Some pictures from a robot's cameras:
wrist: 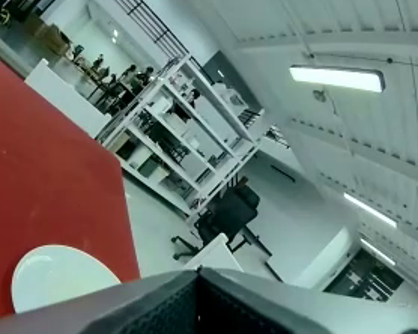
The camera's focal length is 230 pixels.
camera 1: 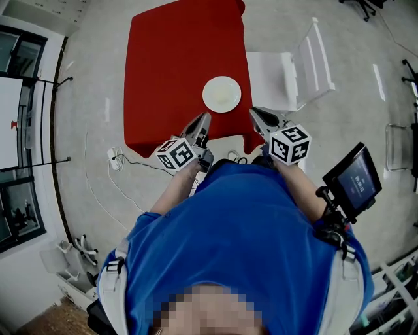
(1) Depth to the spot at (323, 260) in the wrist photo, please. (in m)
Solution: 4.34
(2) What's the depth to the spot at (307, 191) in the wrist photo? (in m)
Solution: 4.77
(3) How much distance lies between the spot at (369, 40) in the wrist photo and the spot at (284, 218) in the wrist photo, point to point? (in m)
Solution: 3.74
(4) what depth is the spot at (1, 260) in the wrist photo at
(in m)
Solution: 0.15
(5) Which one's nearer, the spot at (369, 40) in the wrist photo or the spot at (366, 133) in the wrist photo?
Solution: spot at (369, 40) in the wrist photo
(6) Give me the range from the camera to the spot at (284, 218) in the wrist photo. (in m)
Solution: 4.61
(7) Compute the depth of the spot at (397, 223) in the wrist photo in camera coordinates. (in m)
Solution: 3.50
